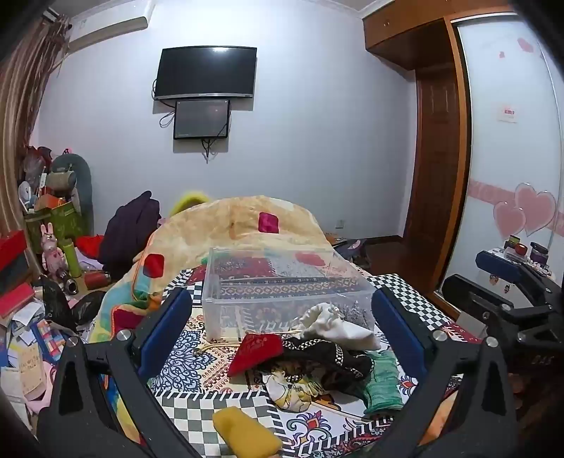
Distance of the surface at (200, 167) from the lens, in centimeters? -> 149.0
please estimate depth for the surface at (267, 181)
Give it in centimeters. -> 168.3
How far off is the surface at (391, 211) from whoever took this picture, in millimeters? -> 2195
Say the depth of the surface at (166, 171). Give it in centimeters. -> 141.4
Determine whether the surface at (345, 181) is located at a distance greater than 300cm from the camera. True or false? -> False
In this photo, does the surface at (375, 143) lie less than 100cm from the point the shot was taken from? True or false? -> False
